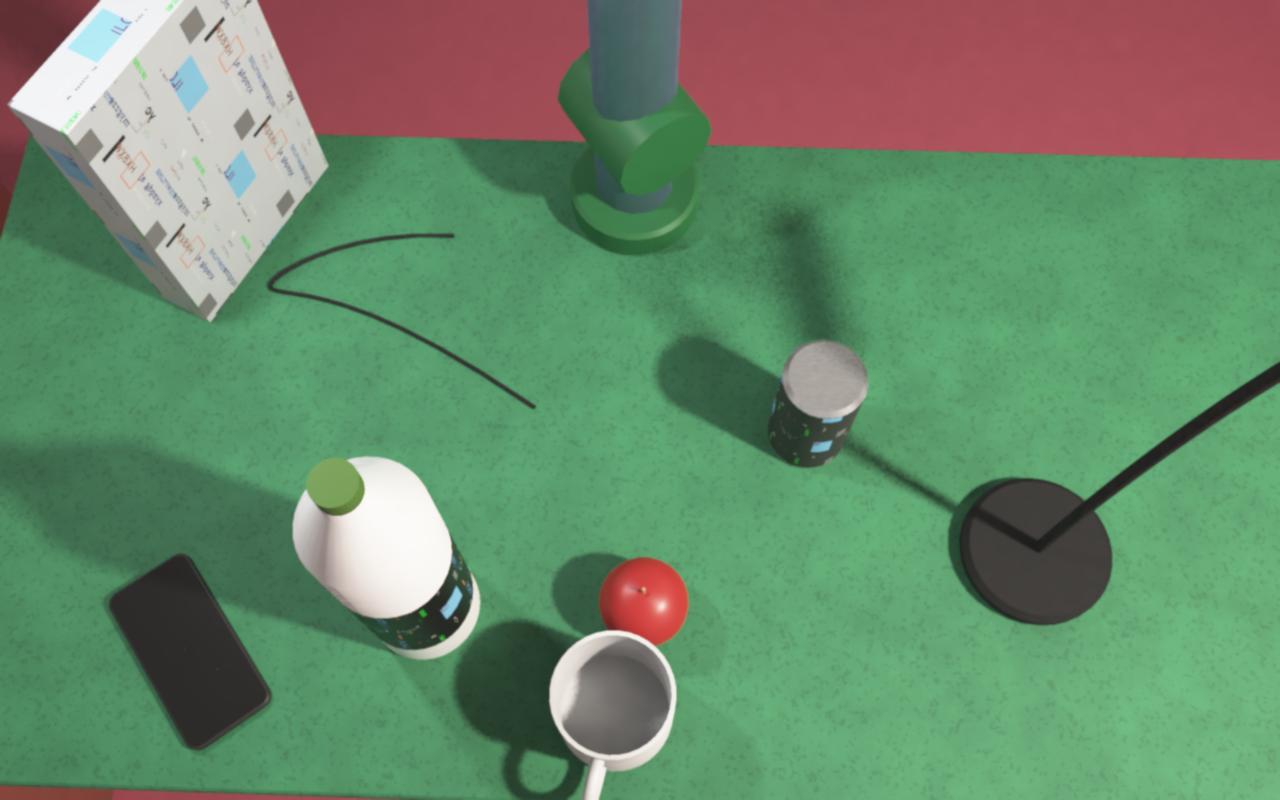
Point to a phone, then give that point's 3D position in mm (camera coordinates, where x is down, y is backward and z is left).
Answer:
(190, 651), at (199, -930, 356)

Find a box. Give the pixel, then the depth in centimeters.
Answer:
(177, 137), 89.4 centimeters

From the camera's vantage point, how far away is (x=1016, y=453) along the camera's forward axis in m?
1.003

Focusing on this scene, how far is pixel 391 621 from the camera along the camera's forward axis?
2.636ft

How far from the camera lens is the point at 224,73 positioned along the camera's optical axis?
91.1 cm

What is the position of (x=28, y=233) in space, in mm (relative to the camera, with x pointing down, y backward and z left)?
(-154, -1087, 566)

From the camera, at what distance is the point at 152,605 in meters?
0.945

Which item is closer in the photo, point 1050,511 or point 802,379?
point 802,379

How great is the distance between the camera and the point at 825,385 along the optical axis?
2.934 ft

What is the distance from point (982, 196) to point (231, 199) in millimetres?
676

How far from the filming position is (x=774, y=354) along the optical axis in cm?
103.9

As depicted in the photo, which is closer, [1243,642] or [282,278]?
[1243,642]

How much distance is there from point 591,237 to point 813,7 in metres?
1.174

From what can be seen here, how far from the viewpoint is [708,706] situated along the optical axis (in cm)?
92.2

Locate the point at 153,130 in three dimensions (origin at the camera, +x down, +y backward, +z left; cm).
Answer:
(-19.9, -86.5, 35.9)

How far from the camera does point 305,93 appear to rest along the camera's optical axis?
1987 mm

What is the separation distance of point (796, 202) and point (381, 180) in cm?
39.1

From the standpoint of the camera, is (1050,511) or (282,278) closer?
(1050,511)

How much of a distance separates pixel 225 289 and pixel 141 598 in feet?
0.918
